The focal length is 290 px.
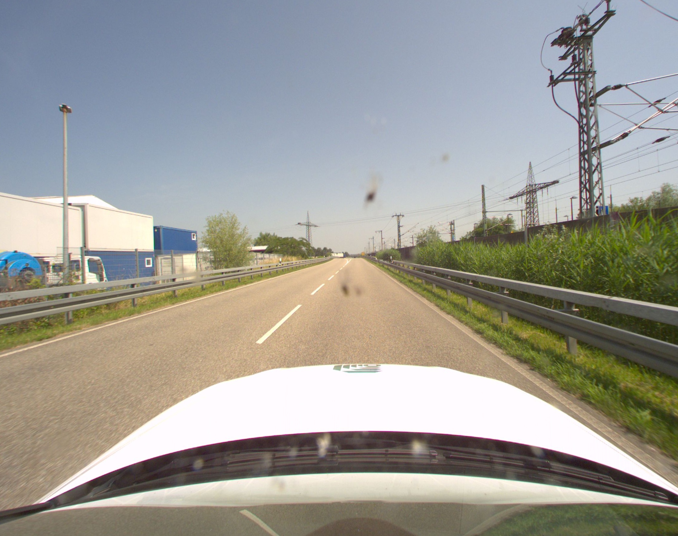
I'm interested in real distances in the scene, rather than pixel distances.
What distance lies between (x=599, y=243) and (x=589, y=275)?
2.44 ft

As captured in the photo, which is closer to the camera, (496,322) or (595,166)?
(496,322)

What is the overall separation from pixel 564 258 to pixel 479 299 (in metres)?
1.91

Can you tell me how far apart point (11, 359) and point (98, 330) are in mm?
1707

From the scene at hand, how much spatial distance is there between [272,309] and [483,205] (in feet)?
179

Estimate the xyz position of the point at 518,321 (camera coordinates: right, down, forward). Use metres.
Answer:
(3.99, 1.18, 6.38)

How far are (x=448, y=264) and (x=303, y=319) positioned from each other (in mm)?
9889

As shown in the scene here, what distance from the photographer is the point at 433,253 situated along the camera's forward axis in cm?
1747

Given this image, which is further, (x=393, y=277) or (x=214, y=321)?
(x=393, y=277)

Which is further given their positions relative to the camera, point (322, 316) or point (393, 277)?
point (393, 277)

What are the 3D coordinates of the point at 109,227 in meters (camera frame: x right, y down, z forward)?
(-14.87, -2.67, 19.75)

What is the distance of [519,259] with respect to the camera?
8432mm

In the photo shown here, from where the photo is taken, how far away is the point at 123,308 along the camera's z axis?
29.3 ft

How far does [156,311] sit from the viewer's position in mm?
8502

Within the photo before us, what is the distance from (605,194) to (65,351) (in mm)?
16894

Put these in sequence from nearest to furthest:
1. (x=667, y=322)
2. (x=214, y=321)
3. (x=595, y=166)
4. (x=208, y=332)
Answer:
(x=667, y=322)
(x=208, y=332)
(x=214, y=321)
(x=595, y=166)

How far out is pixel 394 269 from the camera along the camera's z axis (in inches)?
1006

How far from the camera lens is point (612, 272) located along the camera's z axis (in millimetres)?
4874

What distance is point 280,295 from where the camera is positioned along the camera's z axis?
11466 millimetres

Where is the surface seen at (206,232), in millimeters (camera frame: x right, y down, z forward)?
(-8435, -2268, 19141)

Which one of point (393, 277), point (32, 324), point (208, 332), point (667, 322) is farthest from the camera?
point (393, 277)

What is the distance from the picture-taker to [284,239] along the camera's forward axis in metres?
50.4

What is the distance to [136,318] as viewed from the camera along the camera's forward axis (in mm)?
7440
